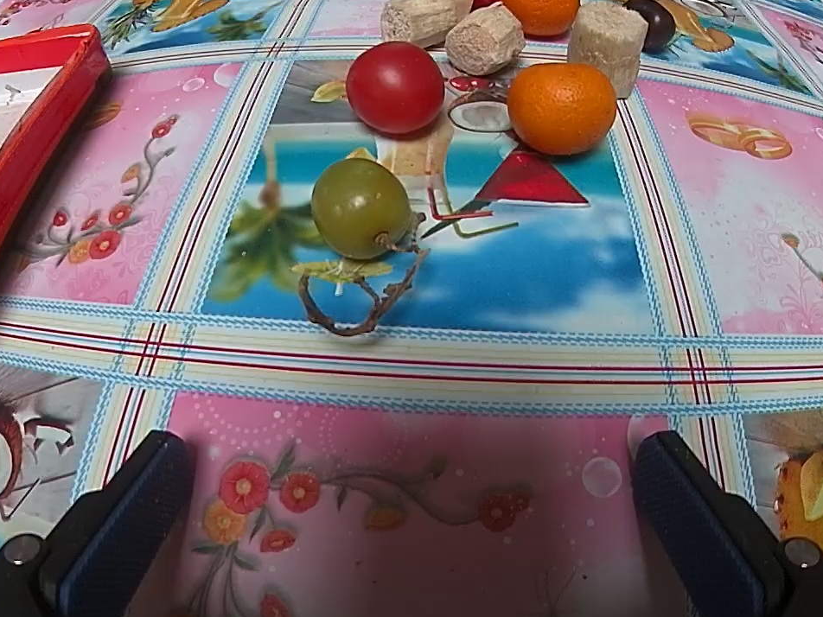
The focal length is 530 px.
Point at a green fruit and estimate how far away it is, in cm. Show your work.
Pixel: (359, 205)
Edges: (328, 167), (388, 246)
Span in the image = sqrt((388 - 328)^2 + (246 - 167)^2) = 99 px
Physical span ≈ 2.5 cm
Depth = focal length * physical span / span in the image = 530 * 2.5 / 99 = 13.4 cm
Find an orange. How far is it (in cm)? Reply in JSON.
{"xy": [560, 107], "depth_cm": 14.7}
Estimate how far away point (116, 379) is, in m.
0.121
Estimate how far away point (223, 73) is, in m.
0.204
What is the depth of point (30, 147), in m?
0.145
